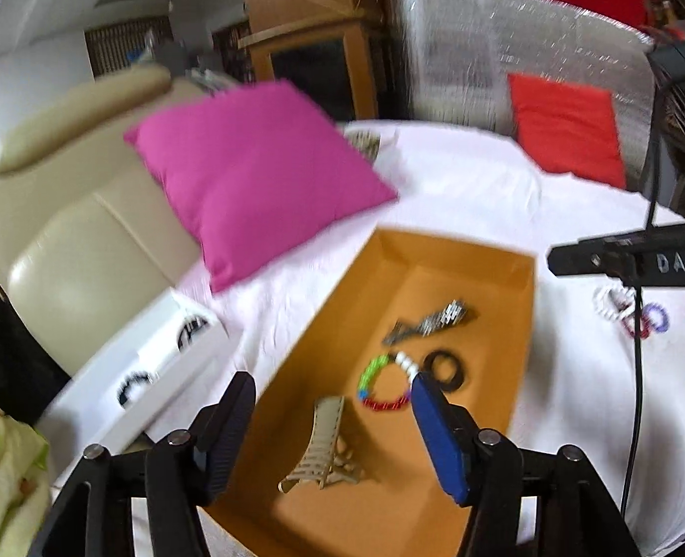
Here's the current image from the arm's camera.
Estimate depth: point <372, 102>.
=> It's 86.7 centimeters away.
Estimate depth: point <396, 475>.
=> It's 22.1 centimeters away.
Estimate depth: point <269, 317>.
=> It's 38.5 centimeters away.
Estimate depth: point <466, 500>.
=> It's 5.5 centimeters away.
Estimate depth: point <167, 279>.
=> It's 44.0 centimeters away.
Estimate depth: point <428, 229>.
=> It's 48.1 centimeters away.
